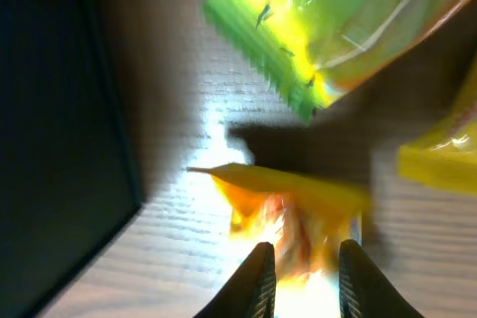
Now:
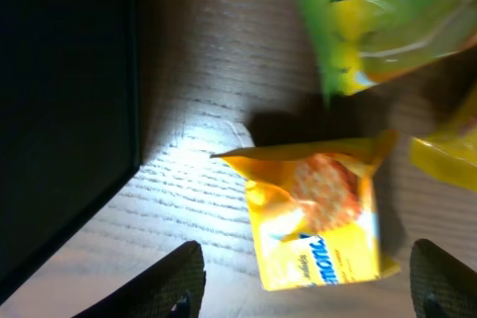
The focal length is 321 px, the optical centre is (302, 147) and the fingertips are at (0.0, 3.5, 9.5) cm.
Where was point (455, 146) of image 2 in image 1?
[448, 149]
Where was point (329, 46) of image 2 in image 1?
[284, 63]
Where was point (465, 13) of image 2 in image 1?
out of view
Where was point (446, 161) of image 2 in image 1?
[444, 166]
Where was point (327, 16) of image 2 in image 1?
[265, 35]
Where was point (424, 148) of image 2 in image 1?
[413, 156]
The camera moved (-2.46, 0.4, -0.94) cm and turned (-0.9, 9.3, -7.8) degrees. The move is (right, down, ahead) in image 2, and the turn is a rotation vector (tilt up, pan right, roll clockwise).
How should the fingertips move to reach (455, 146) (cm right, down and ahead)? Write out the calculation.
In image 1: (448, 149)
Lens distortion: small
Corrected for the turn = (448, 149) rotated by (0.9, -9.3, 7.8) degrees = (388, 159)
Shift in x = 388 - 455 = -67 px
Pixels from centre = 388 - 302 = 86 px
Depth = (focal length * move right - pixels from centre * move ahead) / shift = (321 * (-2.46) - 86 * (-0.94)) / (-67) = (-789.66 - (-80.84)) / (-67) = -708.82 / (-67) = 10.6 cm
Right of the camera = (x - centre x) * depth / focal length = (455 - 302) * 10.6 / 321 = 5.1 cm
Down from the camera = (y - centre y) * depth / focal length = (146 - 147) * 10.6 / 321 = 0.0 cm
Offset = (right, down, depth) - fingertips = (5.1, 0.0, 10.6) - (0.0, 3.5, 9.5) = (5.1, -3.5, 1.1) cm
Would the fingertips close on that exact spot? no
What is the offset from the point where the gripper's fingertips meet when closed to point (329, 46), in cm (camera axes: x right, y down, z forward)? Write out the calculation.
In image 1: (284, 63)
Lens distortion: small
Corrected for the turn = (284, 63) rotated by (0.9, -9.3, 7.8) degrees = (243, 51)
Shift in x = 243 - 329 = -86 px
Pixels from centre = 243 - 302 = -59 px
Depth = (focal length * move right - pixels from centre * move ahead) / shift = (321 * (-2.46) - (-59) * (-0.94)) / (-86) = (-789.66 - 55.46) / (-86) = -845.12 / (-86) = 9.8 cm
Right of the camera = (x - centre x) * depth / focal length = (329 - 302) * 9.8 / 321 = 0.8 cm
Down from the camera = (y - centre y) * depth / focal length = (46 - 147) * 9.8 / 321 = -3.1 cm
Offset = (right, down, depth) - fingertips = (0.8, -3.1, 9.8) - (0.0, 3.5, 9.5) = (0.8, -6.6, 0.3) cm
Would the fingertips close on that exact spot? no
